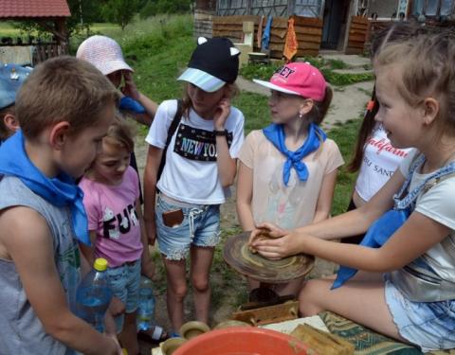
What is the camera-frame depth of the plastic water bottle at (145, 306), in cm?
283.7
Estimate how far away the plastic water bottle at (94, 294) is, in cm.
177.5
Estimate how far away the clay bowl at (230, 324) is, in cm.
146.9
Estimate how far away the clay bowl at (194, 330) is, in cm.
161.4
